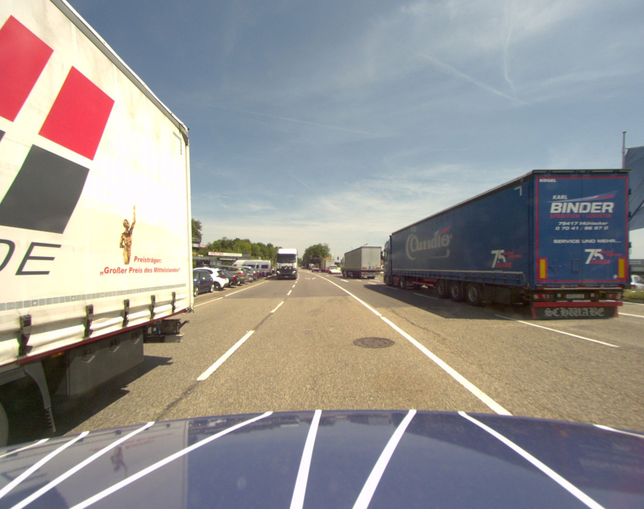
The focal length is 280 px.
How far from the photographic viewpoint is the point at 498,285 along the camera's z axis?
914cm

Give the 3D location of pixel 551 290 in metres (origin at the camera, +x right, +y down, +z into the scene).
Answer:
(5.65, 0.91, 6.93)

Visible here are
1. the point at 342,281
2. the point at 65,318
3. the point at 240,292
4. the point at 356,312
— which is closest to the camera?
the point at 65,318

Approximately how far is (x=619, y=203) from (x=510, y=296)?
129 inches

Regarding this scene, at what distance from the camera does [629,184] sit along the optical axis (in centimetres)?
698

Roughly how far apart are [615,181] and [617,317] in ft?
11.0

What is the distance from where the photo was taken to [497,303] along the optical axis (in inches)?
362

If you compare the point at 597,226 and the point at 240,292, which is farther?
the point at 240,292

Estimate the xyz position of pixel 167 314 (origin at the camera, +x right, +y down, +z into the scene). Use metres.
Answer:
(-2.24, 0.88, 3.95)

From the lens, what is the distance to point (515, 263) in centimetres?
809

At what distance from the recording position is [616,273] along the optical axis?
6.92 meters

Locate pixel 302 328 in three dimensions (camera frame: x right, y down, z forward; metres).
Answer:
(-0.56, 2.06, 7.55)

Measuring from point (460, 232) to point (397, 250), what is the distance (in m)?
8.53

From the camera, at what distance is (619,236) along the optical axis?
693cm

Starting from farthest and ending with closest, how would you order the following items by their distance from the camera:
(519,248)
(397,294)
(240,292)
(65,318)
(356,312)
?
(240,292) → (397,294) → (356,312) → (519,248) → (65,318)

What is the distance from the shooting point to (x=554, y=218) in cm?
692

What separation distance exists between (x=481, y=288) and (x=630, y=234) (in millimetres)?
3862

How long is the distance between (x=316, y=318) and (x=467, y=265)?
6132mm

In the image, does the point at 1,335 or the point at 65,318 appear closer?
the point at 1,335

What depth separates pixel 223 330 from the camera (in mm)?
7599

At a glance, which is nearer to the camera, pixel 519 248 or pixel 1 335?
pixel 1 335

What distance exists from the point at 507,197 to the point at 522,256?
1.85 m

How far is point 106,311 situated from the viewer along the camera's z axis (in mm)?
2787
